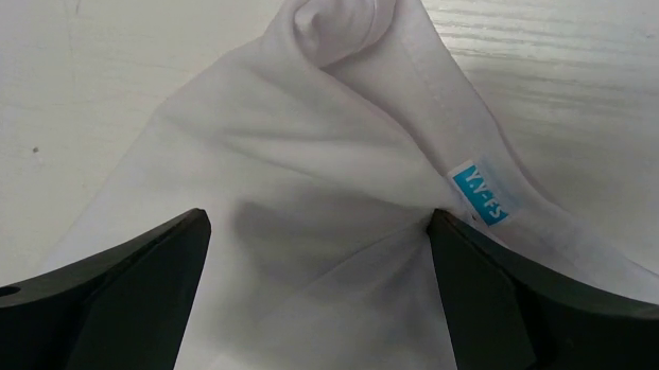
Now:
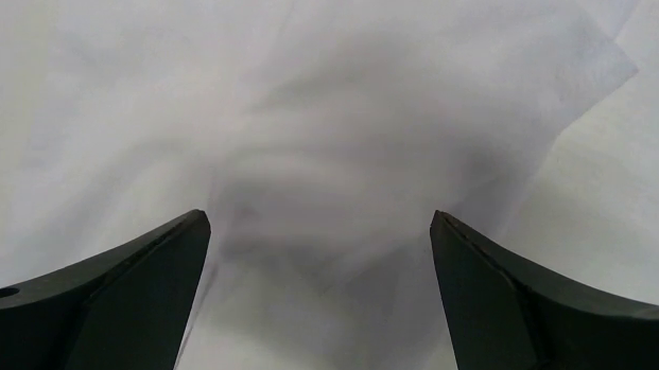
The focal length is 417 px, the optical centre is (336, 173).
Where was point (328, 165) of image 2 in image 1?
hidden
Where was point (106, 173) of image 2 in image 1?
hidden
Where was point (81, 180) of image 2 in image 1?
hidden
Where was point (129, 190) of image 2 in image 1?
hidden
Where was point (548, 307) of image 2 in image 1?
on the gripper
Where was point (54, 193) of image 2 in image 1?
out of view
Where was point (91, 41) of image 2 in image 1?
out of view
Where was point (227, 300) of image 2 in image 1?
out of view
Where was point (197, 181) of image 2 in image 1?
hidden
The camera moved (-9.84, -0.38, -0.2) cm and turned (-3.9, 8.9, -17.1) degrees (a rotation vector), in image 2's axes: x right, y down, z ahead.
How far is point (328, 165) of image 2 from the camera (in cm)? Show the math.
Match in image 1: hidden, so can't triangulate
Depth by eye ≈ 17.2 cm
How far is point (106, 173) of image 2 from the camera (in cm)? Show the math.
Match in image 1: hidden, so can't triangulate
Depth by eye ≈ 19.4 cm
